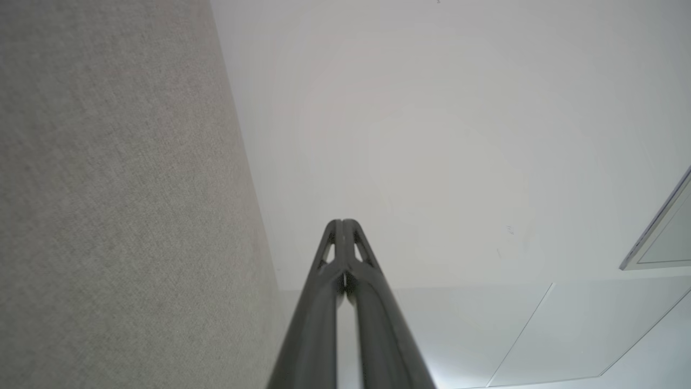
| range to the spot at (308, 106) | 547 mm |
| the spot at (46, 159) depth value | 128 mm |
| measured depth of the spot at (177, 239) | 226 mm |
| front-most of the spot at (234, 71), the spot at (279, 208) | the spot at (234, 71) |
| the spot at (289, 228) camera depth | 724 mm |
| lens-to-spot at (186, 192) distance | 242 mm |
